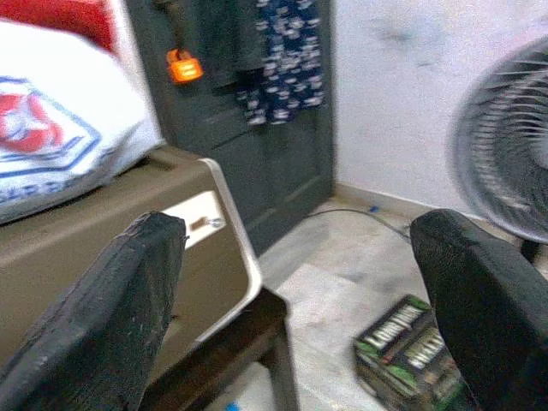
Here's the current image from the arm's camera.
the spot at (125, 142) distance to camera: 17.2 inches
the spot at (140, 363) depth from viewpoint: 2.8 inches
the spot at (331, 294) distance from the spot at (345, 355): 8.5 inches
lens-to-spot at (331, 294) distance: 43.9 inches
